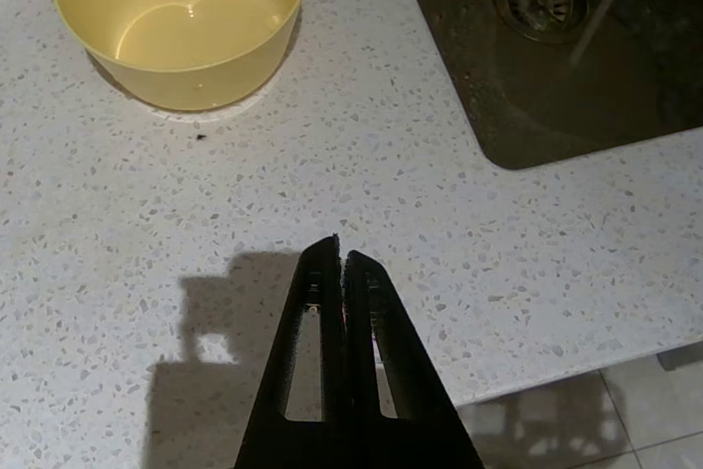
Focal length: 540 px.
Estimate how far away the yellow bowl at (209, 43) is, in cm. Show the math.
Actual size ≈ 10.2 cm
Edge pixels: (82, 43), (287, 43)
Size in the image = 287 − 82 = 205 px
Distance = focal length × actual size ÷ size in the image = 540 × 10.2 ÷ 205 = 26.9 cm
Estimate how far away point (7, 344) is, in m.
0.247
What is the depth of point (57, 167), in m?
0.275
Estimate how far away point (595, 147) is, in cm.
26.6
